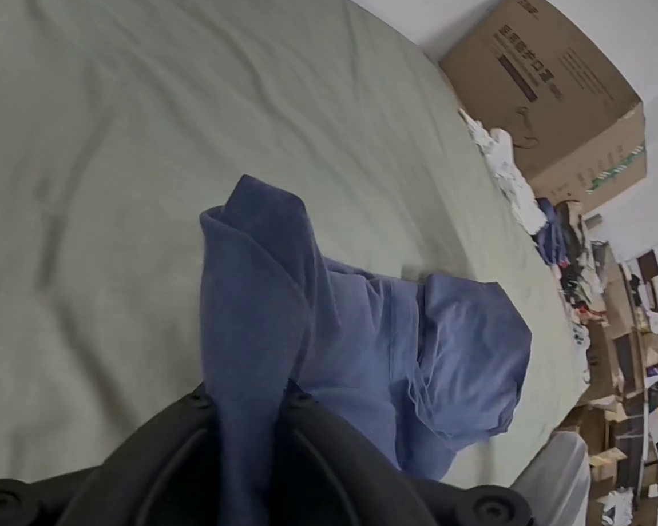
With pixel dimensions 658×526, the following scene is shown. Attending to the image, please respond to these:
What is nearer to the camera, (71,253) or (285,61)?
(71,253)

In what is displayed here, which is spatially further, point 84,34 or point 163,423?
point 84,34

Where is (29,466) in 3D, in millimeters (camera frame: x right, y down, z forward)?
(-140, 110, 93)

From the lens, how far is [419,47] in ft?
3.260

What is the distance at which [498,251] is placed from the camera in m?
0.562

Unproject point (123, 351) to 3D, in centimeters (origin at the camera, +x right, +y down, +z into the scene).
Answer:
(-11.0, 5.1, 15.0)

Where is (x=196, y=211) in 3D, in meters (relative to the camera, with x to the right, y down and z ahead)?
(-0.091, -0.036, 0.211)

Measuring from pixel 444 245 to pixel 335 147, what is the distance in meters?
0.193

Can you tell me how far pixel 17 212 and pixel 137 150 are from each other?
0.098 meters

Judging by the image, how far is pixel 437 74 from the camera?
3.053ft

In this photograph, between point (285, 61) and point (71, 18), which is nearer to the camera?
point (71, 18)

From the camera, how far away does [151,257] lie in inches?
7.04

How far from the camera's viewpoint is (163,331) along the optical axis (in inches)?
6.64

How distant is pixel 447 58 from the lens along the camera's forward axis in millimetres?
1044

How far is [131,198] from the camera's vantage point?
182mm

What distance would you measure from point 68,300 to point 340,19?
761mm

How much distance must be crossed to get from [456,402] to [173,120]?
35.5 cm

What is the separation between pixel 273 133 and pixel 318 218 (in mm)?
95

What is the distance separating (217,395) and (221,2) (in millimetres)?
499

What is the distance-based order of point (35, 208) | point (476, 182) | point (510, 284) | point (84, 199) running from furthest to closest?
point (476, 182)
point (510, 284)
point (84, 199)
point (35, 208)

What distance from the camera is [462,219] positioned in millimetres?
493

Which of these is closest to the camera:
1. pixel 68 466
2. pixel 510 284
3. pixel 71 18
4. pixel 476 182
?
pixel 68 466

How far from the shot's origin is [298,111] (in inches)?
13.13
